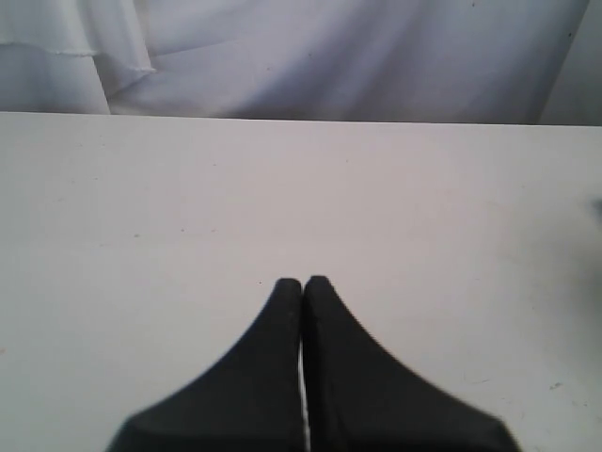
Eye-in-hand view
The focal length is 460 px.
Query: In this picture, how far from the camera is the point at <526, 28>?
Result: 809 millimeters
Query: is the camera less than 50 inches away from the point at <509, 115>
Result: yep
